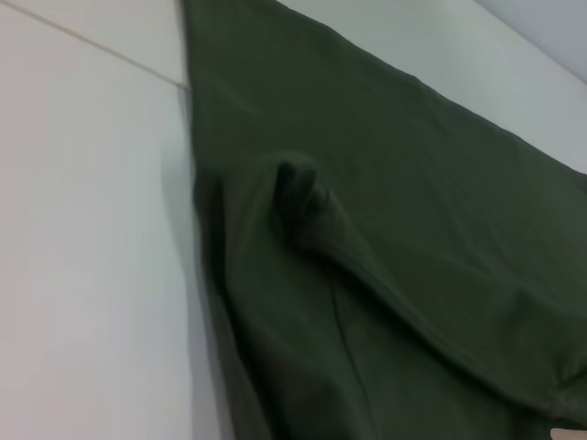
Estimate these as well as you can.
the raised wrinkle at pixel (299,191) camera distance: 298 mm.
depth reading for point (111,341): 202 mm.
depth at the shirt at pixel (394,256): 341 mm.
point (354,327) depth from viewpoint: 281 mm.
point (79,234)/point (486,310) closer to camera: Point (79,234).
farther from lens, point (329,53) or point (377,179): Point (329,53).
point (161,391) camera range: 202 mm.
